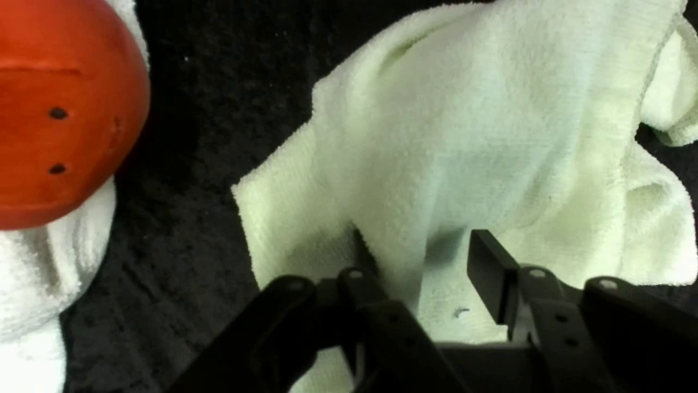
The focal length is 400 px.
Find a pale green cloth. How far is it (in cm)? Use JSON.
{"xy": [491, 137], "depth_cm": 14.9}
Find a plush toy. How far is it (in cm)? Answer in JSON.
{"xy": [66, 109], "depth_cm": 10.8}
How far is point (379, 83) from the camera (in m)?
0.15
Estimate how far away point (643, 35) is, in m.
0.16
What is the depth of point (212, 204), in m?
0.20
